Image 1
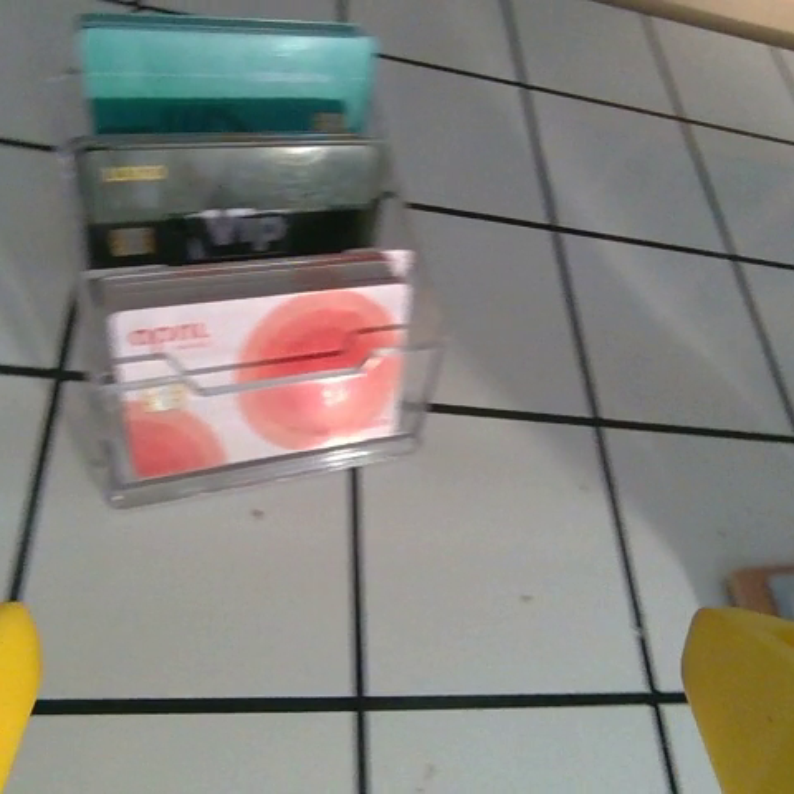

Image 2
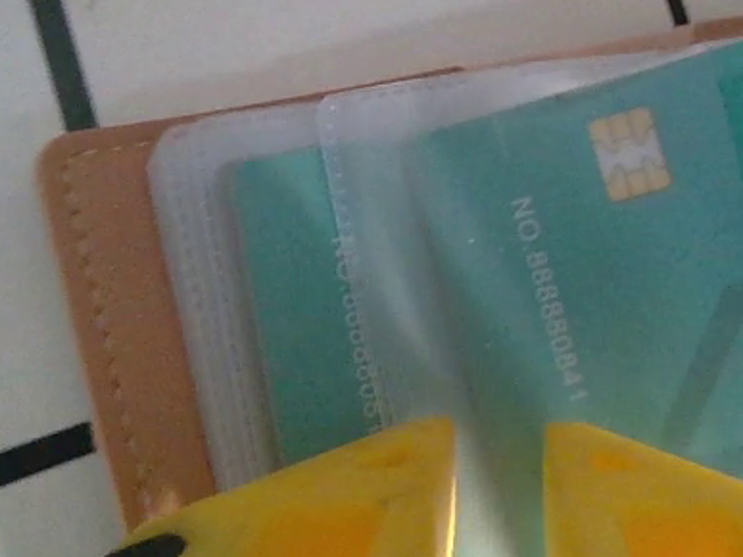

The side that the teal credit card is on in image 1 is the left.
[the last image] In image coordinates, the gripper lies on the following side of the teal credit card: left.
